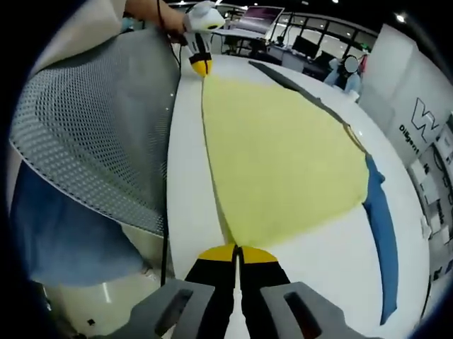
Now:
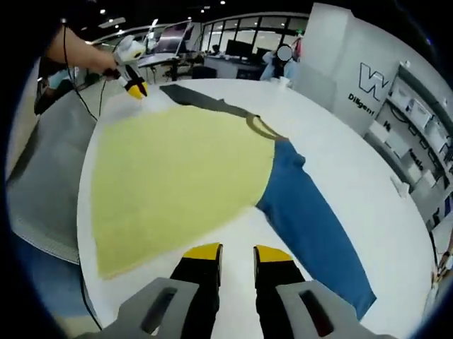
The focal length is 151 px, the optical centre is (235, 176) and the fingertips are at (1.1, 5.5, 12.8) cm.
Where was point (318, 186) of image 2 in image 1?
[388, 204]
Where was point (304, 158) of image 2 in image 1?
[383, 177]
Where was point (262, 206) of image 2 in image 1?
[366, 205]
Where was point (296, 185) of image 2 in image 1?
[379, 197]
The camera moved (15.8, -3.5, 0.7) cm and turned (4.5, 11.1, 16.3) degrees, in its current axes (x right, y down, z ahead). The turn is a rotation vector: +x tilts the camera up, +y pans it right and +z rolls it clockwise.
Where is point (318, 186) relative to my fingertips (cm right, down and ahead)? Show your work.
Same point in image 1: (388, 204)
Lens distortion: too large to triangulate
Depth by eye ≈ 27.3 cm
Right of the camera ≈ 17.1 cm
Down from the camera ≈ 2.0 cm
From the fingertips = (right, down, depth) − fingertips = (17.1, 2.0, 27.3) − (1.1, 5.5, 12.8) = (16.0, -3.5, 14.5) cm
Between the fingers? no
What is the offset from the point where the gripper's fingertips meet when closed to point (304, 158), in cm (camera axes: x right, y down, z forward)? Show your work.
Same point in image 1: (383, 177)
Lens distortion: too large to triangulate
Depth by eye ≈ 29.4 cm
Right of the camera ≈ 14.6 cm
Down from the camera ≈ -3.8 cm
From the fingertips = (right, down, depth) − fingertips = (14.6, -3.8, 29.4) − (1.1, 5.5, 12.8) = (13.5, -9.3, 16.6) cm
Between the fingers? no
